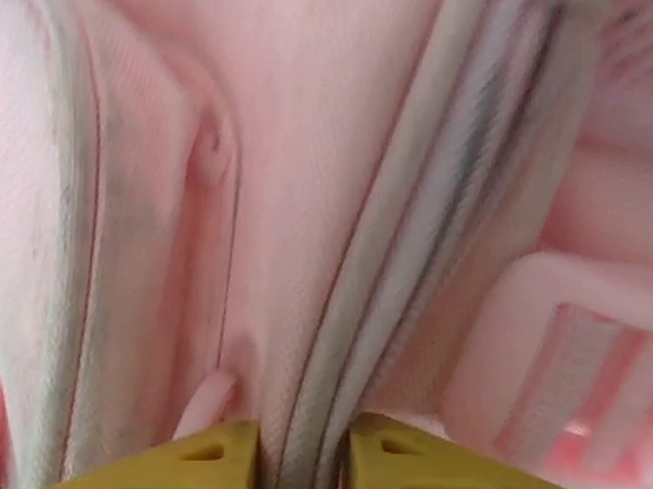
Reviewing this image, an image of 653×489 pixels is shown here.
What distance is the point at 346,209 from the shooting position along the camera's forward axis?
8.0 cm

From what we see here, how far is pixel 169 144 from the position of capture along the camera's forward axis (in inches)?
4.20

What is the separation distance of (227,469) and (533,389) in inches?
1.72

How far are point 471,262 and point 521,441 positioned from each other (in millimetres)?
28

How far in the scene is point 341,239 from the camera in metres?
0.081

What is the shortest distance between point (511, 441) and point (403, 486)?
3.1cm

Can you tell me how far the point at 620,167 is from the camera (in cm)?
8.9

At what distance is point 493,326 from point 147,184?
0.058 meters

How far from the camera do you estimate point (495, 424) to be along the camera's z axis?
0.097 metres

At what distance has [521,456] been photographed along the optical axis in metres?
0.098

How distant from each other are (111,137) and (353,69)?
4.5 cm

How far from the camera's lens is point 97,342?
110 mm

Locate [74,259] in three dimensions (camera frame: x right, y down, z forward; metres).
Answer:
(-0.041, 0.002, 0.105)

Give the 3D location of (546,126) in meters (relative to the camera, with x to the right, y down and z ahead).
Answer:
(0.027, -0.014, 0.080)

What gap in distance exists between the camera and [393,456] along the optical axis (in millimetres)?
80

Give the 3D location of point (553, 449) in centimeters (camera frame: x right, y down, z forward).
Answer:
(3.2, 2.9, 9.7)

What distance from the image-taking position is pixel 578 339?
0.089m

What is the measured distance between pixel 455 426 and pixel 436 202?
41 mm
